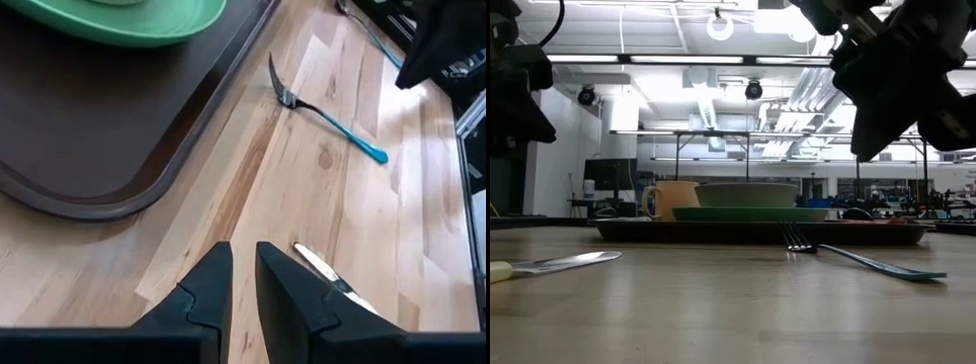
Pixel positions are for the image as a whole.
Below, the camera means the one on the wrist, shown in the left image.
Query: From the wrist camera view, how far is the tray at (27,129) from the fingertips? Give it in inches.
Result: My estimate: 6.6 inches.
